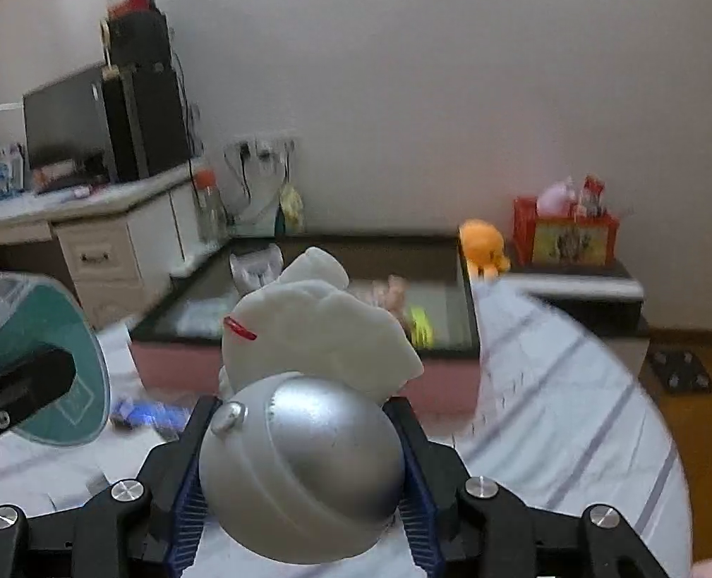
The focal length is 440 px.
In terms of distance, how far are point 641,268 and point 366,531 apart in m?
1.717

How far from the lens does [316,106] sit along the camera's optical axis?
1353mm

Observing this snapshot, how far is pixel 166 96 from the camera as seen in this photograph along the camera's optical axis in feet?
4.099

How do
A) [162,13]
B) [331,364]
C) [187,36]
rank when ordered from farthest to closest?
[187,36] > [162,13] > [331,364]

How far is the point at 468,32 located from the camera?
1171mm

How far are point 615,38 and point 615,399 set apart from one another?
1.384 meters

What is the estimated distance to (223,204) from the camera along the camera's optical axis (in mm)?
1517

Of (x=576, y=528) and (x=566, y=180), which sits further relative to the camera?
(x=566, y=180)

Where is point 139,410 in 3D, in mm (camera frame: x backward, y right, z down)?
(-290, -162, 92)

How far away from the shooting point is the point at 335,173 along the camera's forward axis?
144.7 cm

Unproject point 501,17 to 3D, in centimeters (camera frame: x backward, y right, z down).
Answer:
(-113.2, 48.7, -85.1)

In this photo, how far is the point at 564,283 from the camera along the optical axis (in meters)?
1.140

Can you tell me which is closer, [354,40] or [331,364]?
[331,364]

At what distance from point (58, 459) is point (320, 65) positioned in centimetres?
135.6

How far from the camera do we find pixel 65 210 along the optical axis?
1.048m

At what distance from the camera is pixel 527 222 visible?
120.8cm

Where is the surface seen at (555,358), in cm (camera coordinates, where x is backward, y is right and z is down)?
(-34.5, 17.3, 5.8)

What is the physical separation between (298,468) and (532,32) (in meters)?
1.484

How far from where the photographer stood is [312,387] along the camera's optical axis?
8.1cm

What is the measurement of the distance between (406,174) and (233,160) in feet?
2.003

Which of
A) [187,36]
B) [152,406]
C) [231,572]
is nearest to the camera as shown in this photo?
[231,572]

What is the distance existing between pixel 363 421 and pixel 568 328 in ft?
1.207
